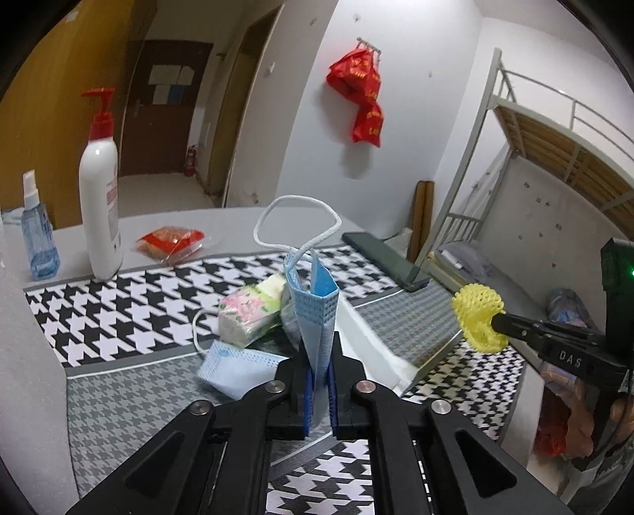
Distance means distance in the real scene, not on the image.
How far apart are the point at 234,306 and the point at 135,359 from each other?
0.318ft

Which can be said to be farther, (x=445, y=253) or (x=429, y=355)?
(x=445, y=253)

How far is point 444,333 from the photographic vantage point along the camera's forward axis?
28.9 centimetres

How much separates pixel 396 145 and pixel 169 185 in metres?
2.585

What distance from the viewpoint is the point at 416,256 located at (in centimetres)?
223.1

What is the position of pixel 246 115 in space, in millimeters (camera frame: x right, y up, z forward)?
(-550, 1214, 1506)

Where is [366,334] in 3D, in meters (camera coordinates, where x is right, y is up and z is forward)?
(0.045, -0.056, 0.225)

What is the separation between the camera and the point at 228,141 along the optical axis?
2153 mm

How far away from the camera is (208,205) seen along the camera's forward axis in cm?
223.3

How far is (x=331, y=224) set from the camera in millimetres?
490

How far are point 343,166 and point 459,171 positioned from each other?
0.706 m

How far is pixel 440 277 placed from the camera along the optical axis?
1.268m

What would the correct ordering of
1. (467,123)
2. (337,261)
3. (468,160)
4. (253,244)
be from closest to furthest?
(253,244), (337,261), (468,160), (467,123)

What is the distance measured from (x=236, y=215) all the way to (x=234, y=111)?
2.347 metres

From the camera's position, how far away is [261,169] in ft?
4.546

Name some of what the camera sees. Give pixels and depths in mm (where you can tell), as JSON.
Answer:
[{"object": "lotion pump bottle", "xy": [99, 206]}, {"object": "flowered tissue pack", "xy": [250, 313], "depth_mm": 177}, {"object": "folded blue face mask", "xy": [317, 313], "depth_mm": 73}, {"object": "blue spray bottle", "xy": [38, 238]}, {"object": "red snack packet", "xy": [170, 242], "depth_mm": 246}]

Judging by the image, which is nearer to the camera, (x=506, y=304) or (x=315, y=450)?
(x=315, y=450)

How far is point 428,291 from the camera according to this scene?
370mm
